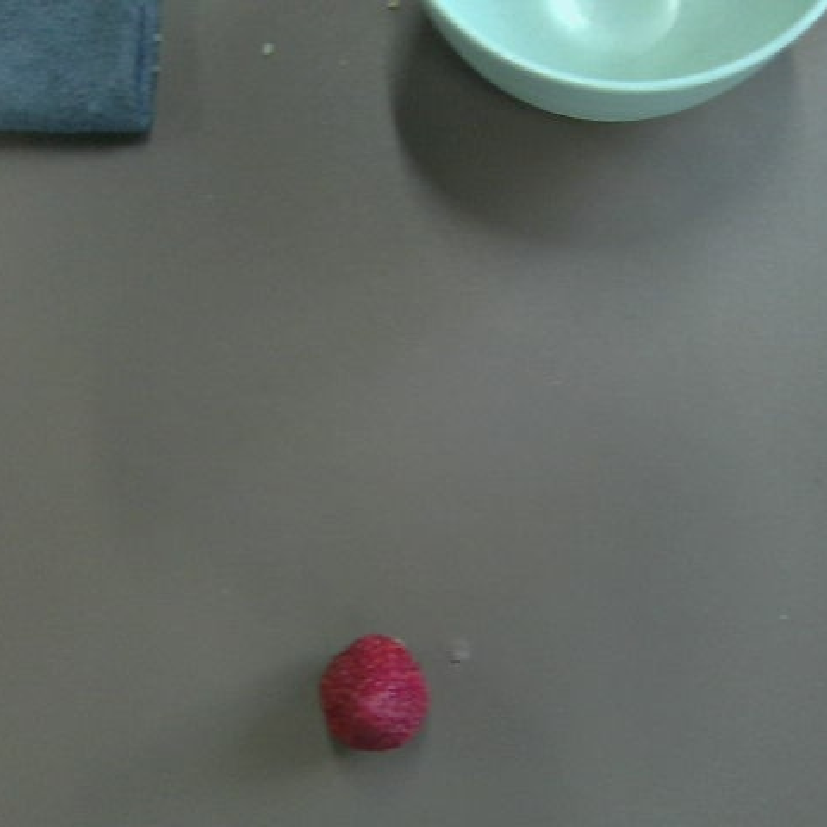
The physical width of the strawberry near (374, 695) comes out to 3.1 centimetres.
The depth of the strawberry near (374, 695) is 21.8 centimetres.
